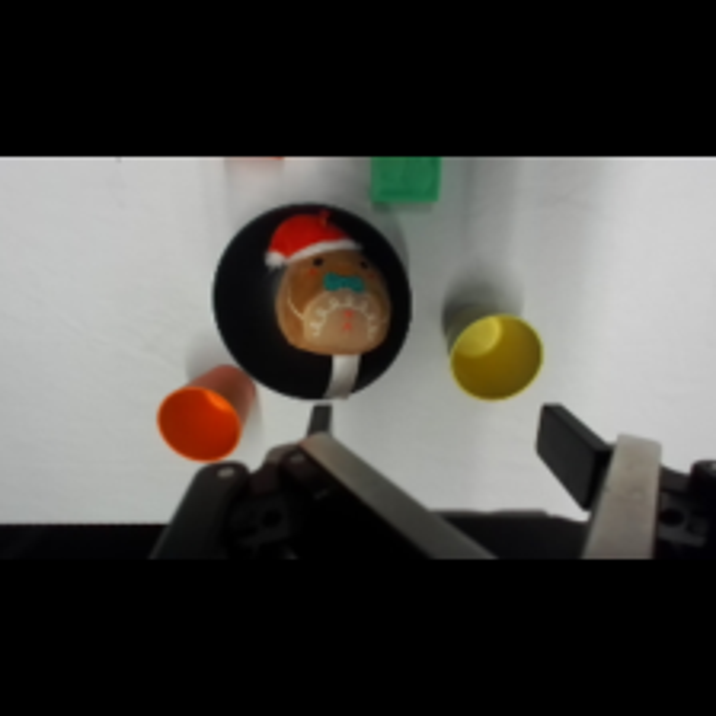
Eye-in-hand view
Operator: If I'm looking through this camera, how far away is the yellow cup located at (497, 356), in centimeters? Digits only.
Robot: 39.7
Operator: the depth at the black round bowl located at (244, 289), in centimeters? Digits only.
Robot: 36.3
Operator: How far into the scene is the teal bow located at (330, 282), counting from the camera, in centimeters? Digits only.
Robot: 31.9
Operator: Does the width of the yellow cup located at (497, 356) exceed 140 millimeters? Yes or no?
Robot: No
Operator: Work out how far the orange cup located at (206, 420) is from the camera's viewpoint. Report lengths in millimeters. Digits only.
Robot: 418
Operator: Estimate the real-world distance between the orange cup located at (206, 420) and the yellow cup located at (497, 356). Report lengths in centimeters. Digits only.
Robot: 31.5
